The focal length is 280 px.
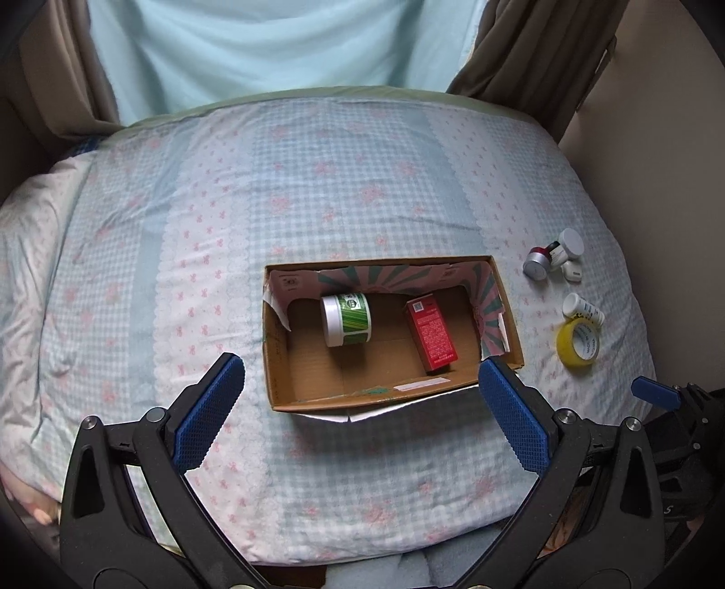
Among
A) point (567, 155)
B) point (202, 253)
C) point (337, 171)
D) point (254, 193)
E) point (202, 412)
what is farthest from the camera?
point (567, 155)

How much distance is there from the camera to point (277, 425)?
0.335m

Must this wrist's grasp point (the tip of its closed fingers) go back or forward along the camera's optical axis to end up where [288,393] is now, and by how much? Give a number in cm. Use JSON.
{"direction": "forward", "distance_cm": 19.3}

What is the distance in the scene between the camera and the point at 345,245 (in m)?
0.459

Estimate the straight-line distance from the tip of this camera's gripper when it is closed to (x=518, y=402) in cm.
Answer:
7.6

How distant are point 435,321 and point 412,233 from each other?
0.174 m

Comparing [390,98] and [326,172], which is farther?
[390,98]

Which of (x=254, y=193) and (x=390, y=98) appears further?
(x=390, y=98)

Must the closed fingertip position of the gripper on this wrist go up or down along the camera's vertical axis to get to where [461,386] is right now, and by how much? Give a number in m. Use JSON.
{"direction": "down", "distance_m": 0.095}

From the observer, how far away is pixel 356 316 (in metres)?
0.344

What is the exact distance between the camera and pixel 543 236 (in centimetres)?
52.6

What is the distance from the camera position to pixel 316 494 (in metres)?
0.296

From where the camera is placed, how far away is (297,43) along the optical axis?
2.129 feet

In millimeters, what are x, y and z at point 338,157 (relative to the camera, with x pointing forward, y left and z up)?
(535, 51, 244)

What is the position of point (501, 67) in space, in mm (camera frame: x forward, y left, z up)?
(599, -429, 647)

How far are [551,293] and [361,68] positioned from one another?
36.11 inches

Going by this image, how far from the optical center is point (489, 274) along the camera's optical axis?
0.377 m

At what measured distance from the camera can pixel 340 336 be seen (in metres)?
0.343

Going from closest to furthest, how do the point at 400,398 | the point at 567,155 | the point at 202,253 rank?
the point at 400,398, the point at 202,253, the point at 567,155

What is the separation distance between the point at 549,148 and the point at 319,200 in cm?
75.6

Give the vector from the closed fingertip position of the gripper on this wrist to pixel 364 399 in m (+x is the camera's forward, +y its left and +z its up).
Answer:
(0.153, -0.002, -0.099)

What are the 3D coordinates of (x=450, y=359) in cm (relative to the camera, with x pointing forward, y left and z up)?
(36.2, -12.1, -11.5)

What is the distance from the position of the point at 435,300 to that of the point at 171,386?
443mm

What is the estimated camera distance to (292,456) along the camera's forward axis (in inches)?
12.52

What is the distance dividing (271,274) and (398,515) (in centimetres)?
38.6

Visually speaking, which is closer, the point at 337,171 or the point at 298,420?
the point at 298,420

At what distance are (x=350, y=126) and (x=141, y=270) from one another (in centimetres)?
53.8
